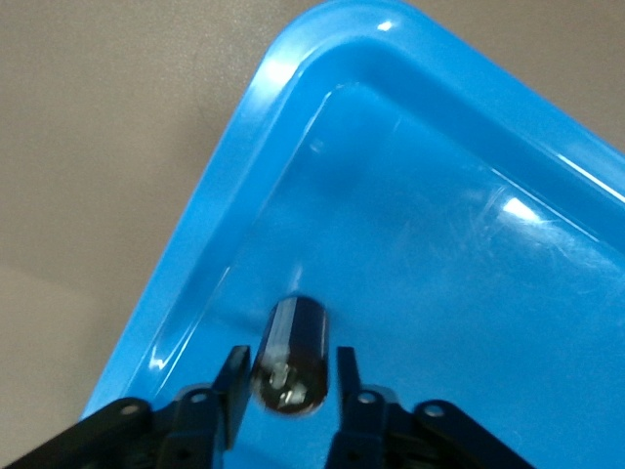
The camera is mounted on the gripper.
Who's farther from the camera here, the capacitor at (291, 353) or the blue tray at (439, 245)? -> blue tray
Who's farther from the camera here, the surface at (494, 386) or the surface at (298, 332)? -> surface at (494, 386)
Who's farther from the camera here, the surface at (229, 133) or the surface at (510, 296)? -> surface at (510, 296)
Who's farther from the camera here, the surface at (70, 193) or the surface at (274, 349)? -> surface at (70, 193)
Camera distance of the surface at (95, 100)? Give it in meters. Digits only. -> 0.161
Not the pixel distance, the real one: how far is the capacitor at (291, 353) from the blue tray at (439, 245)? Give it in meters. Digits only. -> 0.082
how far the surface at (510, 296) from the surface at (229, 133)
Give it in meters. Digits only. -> 0.146
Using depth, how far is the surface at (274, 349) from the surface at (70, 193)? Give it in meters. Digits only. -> 0.120
